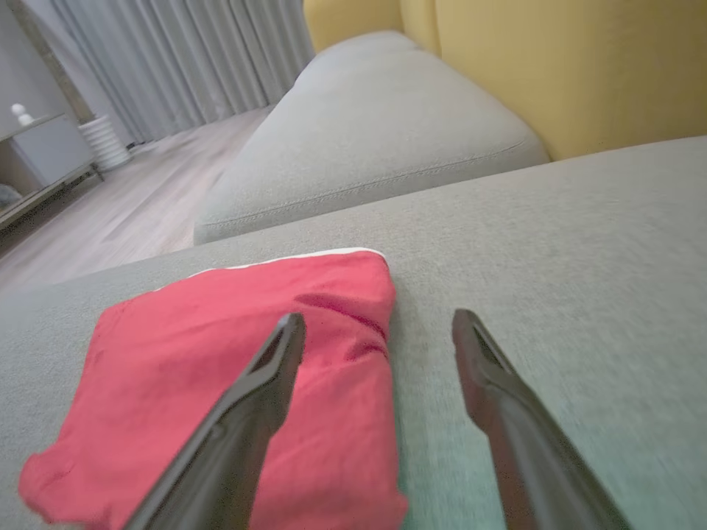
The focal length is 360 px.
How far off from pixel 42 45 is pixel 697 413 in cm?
380.8

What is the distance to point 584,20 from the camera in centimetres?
41.5

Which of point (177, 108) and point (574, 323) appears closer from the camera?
point (574, 323)

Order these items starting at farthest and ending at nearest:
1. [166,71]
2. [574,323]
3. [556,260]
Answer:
1. [166,71]
2. [556,260]
3. [574,323]

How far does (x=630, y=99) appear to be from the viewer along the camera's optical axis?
0.410 m

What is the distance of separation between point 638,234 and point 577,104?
1.081 ft

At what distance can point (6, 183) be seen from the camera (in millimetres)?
2312

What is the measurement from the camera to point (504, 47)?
0.668 metres

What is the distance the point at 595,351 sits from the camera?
159 mm

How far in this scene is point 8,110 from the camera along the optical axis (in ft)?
8.322

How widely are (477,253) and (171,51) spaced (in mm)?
3939

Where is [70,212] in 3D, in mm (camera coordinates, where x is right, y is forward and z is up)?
(-1759, 2340, 325)

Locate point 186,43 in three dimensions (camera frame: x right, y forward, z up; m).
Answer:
(-1.423, 3.287, 1.889)

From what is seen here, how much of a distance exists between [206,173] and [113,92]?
7.104 ft

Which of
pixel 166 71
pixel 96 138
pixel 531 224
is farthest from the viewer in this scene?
pixel 166 71

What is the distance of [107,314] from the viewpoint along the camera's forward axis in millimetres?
217

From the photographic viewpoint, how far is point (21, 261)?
182.4cm

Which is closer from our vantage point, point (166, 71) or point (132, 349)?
point (132, 349)

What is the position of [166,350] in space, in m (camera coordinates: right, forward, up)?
(-0.084, 0.165, -0.039)

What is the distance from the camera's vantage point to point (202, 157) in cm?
252.9

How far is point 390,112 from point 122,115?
3.833m

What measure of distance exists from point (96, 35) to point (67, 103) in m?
0.740

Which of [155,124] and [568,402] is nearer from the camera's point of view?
[568,402]
